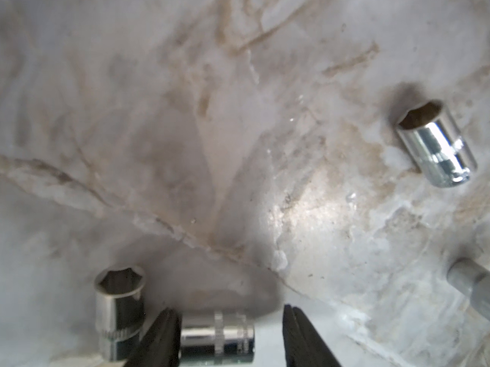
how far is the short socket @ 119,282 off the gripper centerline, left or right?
Left by 3.6 cm
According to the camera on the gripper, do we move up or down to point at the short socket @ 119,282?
Up
